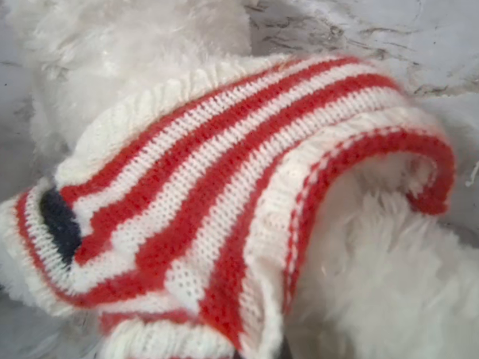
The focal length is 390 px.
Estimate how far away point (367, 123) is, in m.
0.116
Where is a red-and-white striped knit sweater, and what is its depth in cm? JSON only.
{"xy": [165, 228], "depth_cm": 11.1}
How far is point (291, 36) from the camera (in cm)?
27.4
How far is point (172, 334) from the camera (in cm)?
10.8
